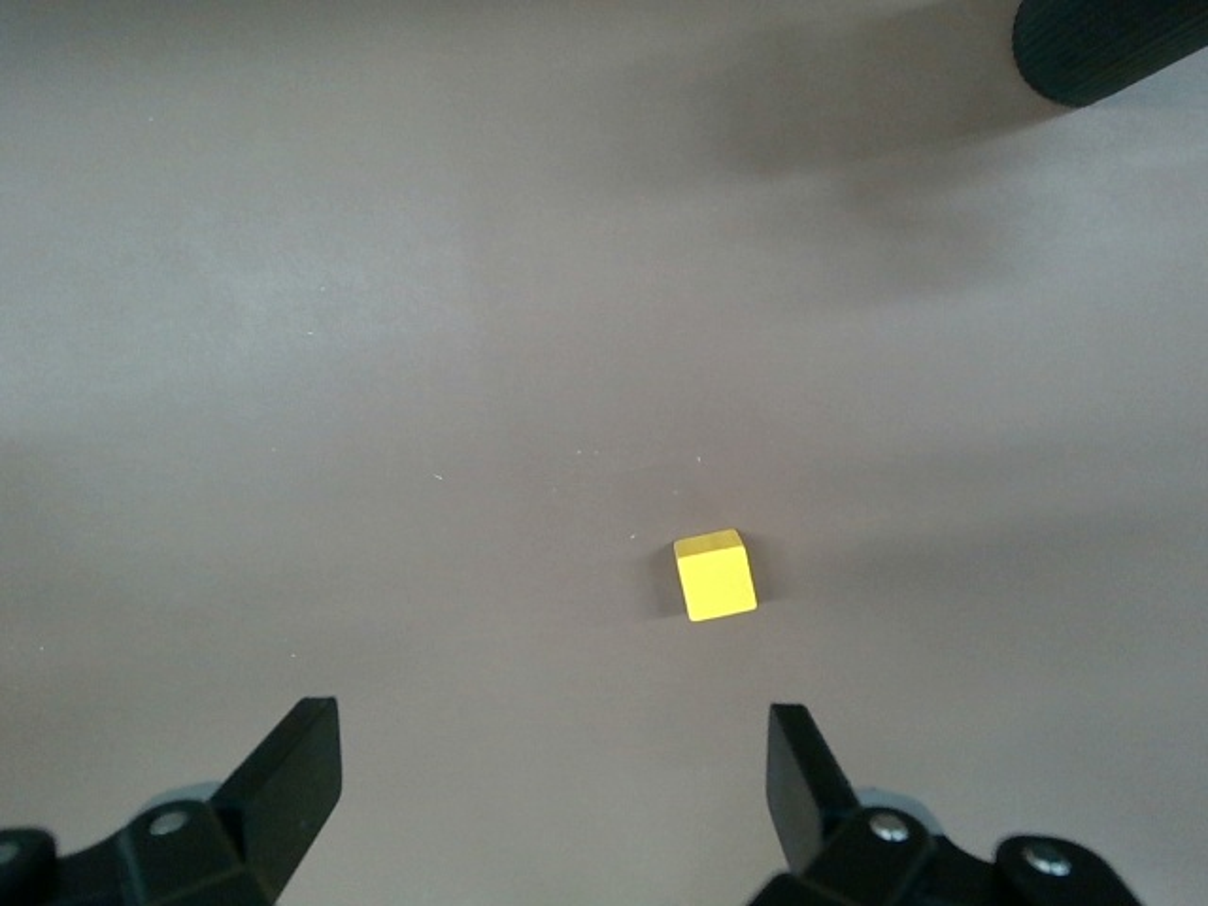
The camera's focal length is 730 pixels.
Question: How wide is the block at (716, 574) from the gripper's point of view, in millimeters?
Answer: 51 millimetres

